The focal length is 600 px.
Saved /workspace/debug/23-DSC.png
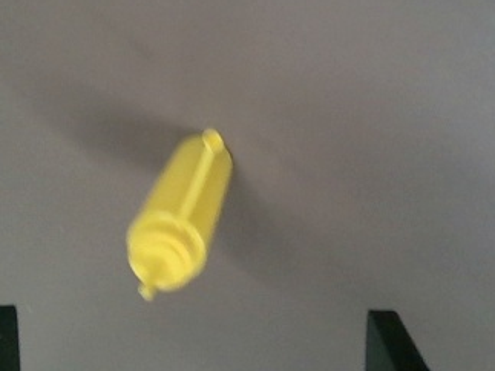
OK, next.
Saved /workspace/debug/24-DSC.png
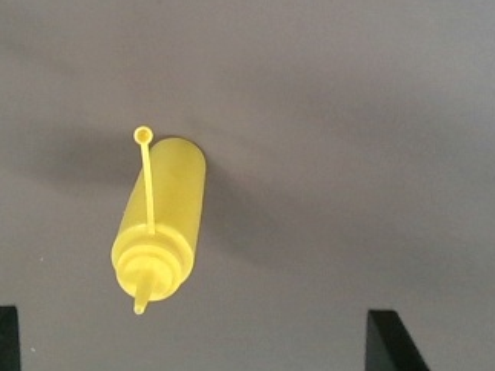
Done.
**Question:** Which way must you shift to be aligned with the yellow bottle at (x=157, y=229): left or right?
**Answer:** left

